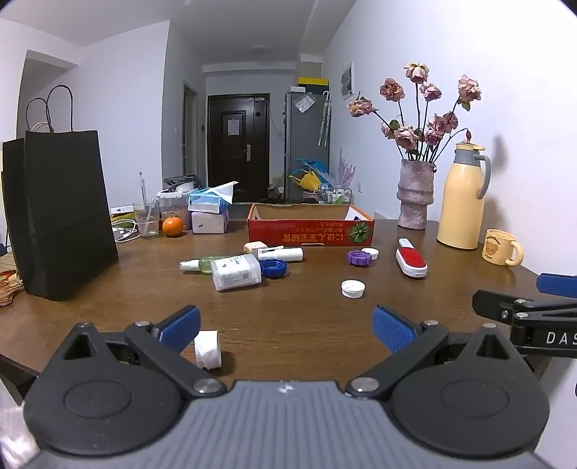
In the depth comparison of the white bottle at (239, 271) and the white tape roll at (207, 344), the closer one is the white tape roll.
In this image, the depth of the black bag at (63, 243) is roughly 15.8 inches.
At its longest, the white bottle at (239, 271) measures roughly 3.4 inches.
